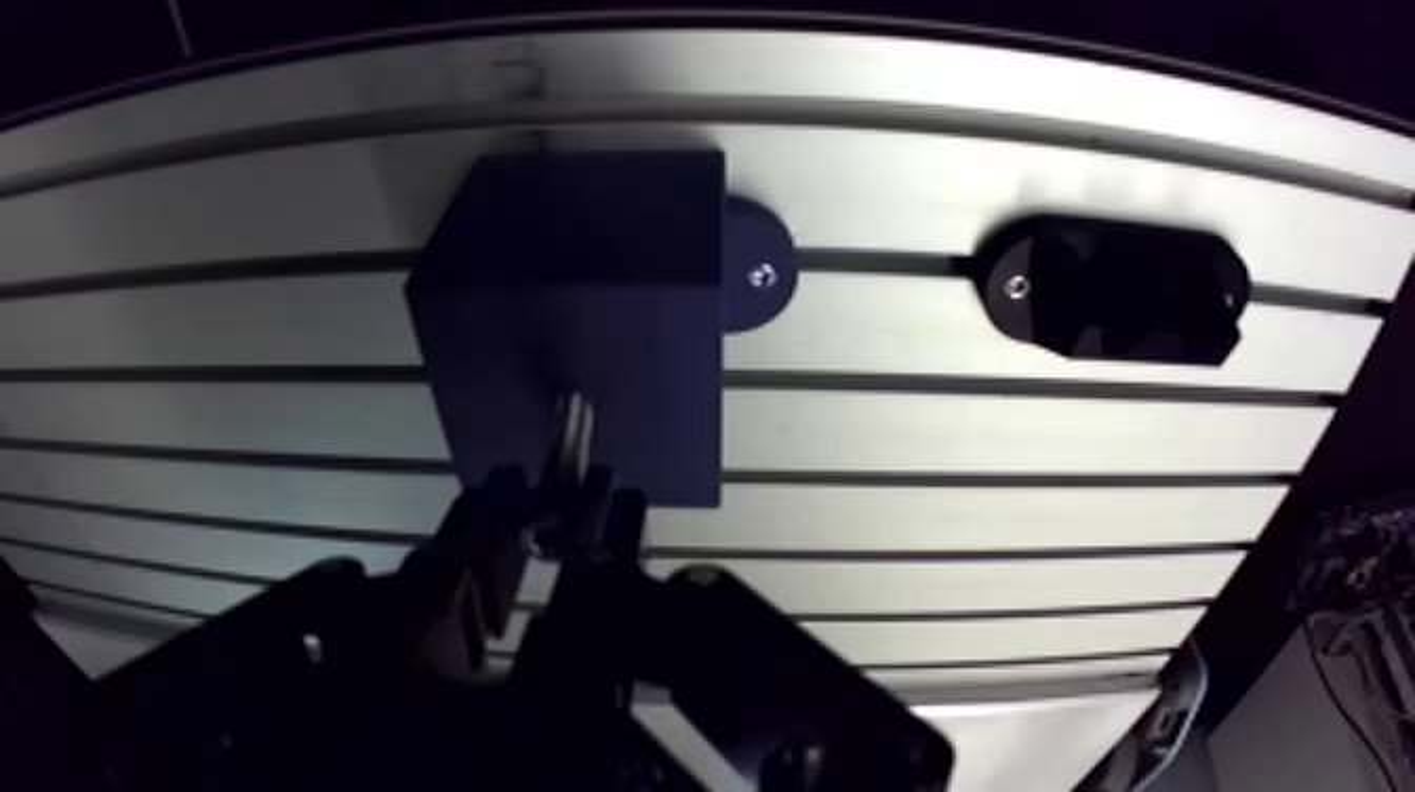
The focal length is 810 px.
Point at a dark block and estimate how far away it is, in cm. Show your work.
Pixel: (567, 270)
Opposite edges: (415, 325), (720, 328)
Span in the image = sqrt((720 - 415)**2 + (328 - 325)**2) = 305 px
True span ~ 7.3 cm
Depth = focal length * true span / span in the image = 810 * 7.3 / 305 = 19.4 cm
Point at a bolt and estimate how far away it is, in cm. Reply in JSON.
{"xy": [763, 272], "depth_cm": 24.3}
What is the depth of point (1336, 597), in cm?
168.4
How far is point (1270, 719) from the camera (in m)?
2.06
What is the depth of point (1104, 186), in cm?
22.2
